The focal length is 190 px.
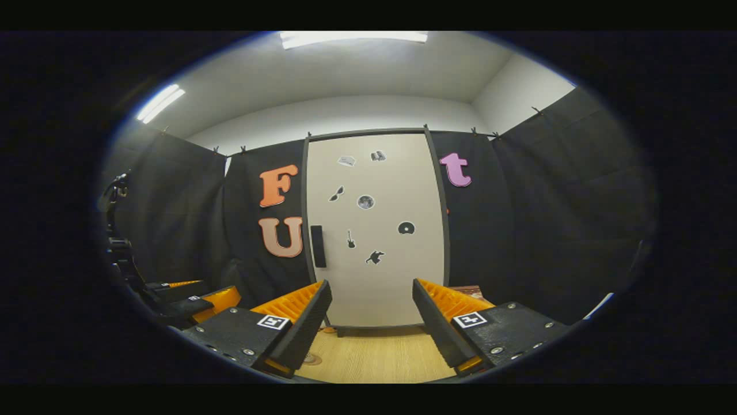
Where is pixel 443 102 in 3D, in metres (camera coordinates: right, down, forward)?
(0.900, -1.512, 1.722)

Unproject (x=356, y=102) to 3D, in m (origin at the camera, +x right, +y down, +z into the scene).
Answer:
(-0.138, -1.328, 1.645)

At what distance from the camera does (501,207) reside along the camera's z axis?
41.52 inches

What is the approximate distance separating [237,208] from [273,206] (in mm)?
273

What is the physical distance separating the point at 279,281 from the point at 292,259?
0.705 feet

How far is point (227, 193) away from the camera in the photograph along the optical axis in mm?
1006

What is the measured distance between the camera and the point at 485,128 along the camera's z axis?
1.510m

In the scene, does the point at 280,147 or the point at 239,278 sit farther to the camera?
the point at 280,147

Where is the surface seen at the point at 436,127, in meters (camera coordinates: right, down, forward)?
(0.702, -1.016, 1.657)

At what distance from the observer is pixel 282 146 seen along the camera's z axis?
3.937ft

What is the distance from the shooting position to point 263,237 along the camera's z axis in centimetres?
104.8

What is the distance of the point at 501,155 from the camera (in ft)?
3.391

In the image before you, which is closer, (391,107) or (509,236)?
(509,236)

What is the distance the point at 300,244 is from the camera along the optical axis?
1.106m

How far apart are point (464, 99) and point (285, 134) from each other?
2.015 meters

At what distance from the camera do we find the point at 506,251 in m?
1.006

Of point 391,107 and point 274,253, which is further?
point 391,107

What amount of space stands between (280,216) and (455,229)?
1.141 metres

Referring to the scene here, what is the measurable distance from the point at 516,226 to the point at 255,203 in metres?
1.780

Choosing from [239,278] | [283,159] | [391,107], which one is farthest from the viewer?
[391,107]

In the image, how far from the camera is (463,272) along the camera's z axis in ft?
3.372

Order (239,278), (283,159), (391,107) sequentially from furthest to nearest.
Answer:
(391,107), (283,159), (239,278)

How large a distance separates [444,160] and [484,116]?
1147 millimetres
